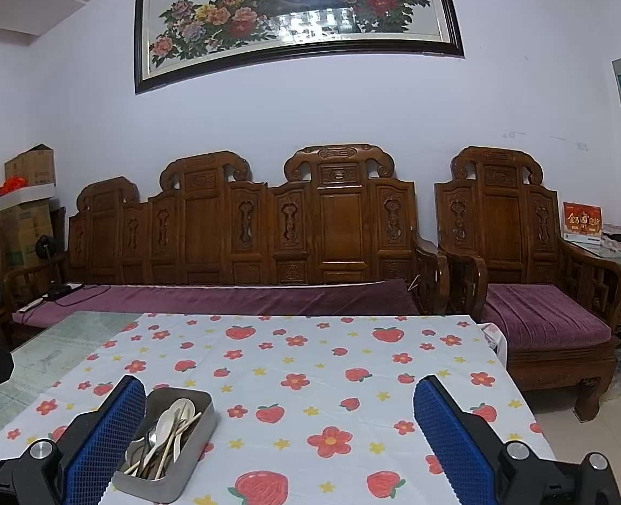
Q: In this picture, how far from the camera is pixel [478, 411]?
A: 0.48m
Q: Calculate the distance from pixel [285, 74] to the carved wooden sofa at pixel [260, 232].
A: 0.82m
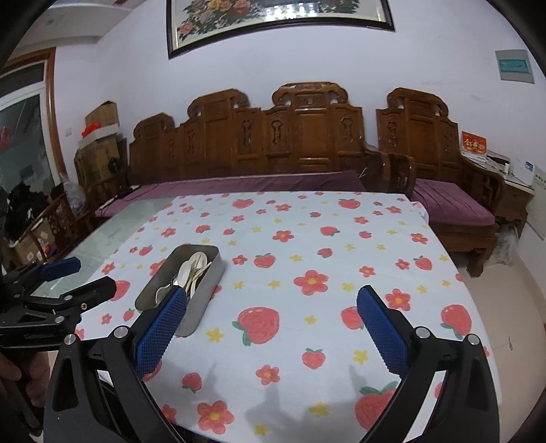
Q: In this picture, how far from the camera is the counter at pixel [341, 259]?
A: 0.46m
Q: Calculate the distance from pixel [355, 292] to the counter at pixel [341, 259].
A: 0.10m
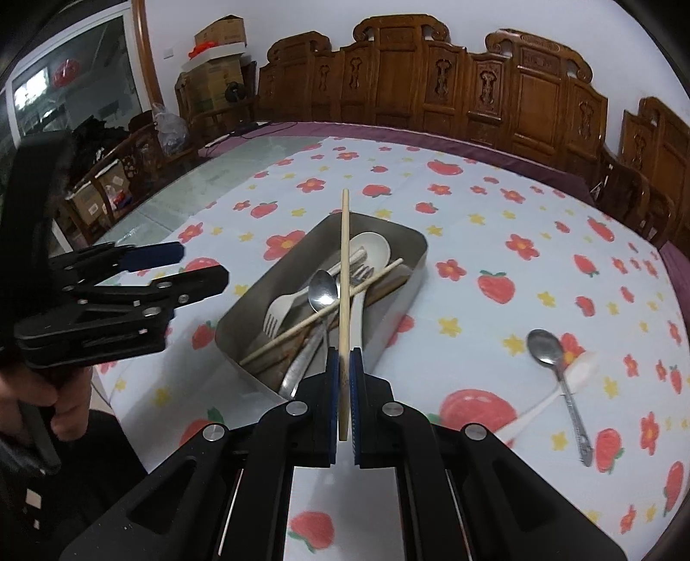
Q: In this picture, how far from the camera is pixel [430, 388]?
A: 0.21m
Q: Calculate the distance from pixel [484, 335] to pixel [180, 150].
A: 1.94m
